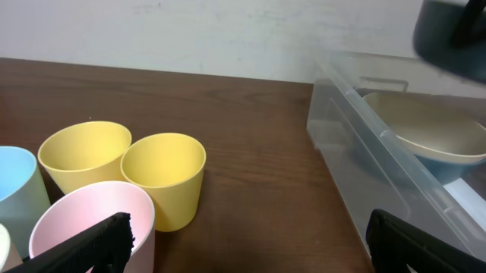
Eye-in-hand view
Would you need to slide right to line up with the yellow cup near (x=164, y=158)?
nope
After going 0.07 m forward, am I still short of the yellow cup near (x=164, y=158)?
yep
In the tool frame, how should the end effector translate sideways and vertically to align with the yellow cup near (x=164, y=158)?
0.089 m left, then 0.070 m down
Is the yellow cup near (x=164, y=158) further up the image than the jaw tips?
yep
